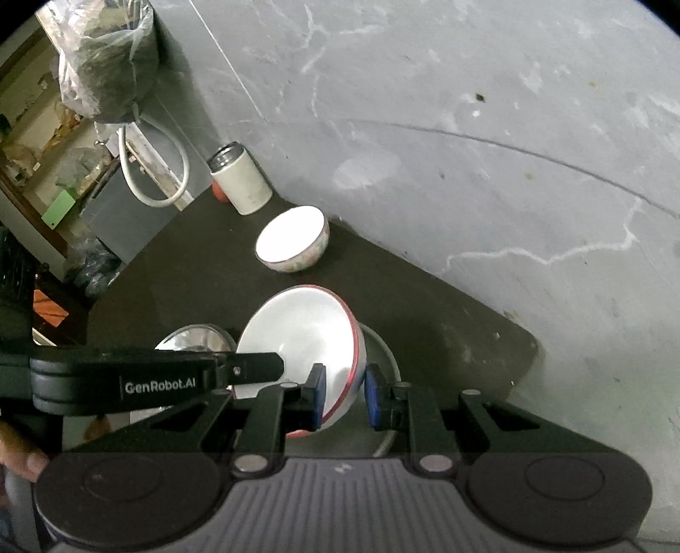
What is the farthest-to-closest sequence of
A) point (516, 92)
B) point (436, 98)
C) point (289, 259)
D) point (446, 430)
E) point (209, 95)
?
point (209, 95) → point (289, 259) → point (436, 98) → point (516, 92) → point (446, 430)

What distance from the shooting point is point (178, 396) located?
0.378 ft

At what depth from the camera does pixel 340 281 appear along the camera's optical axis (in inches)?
11.71

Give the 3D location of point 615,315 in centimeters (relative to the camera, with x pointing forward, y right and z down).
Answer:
(12.0, 14.0, 1.0)

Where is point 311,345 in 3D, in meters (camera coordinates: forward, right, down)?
(0.173, -0.019, 0.027)

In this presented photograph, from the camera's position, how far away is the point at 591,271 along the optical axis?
0.120 m

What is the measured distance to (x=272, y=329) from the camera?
17.7 cm

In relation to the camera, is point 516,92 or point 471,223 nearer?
point 516,92

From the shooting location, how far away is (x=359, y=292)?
11.05 inches

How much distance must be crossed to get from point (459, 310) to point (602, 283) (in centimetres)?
12.1

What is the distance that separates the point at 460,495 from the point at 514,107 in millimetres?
132

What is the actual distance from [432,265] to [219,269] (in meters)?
0.279

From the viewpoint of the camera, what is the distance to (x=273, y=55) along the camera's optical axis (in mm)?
187

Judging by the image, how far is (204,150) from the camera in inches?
25.90

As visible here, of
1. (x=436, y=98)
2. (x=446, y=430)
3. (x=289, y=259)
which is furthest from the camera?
(x=289, y=259)

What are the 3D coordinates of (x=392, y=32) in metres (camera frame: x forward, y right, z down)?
(0.109, 0.021, -0.124)

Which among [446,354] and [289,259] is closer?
[446,354]

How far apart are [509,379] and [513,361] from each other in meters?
0.013

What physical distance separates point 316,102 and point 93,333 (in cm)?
59.4

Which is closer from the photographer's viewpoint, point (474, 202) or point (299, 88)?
point (474, 202)

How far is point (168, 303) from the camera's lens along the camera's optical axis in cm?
40.5

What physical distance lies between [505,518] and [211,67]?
1.386 feet

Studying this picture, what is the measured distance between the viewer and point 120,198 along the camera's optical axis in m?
0.930
